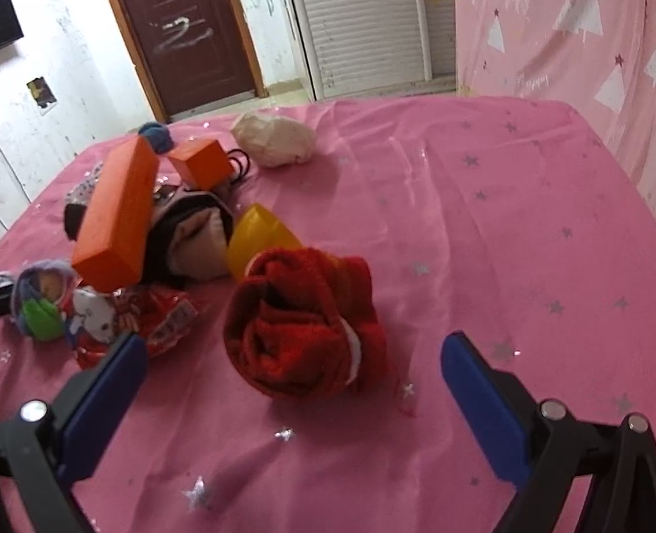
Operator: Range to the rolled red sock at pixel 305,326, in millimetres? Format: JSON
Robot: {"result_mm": 113}
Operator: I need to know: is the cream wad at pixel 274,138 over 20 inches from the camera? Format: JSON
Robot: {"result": false}
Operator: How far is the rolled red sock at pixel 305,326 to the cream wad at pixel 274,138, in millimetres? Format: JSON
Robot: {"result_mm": 148}
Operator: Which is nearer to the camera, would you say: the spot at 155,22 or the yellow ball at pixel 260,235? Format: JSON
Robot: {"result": "yellow ball at pixel 260,235"}
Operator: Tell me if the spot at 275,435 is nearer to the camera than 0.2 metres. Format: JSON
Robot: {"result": true}
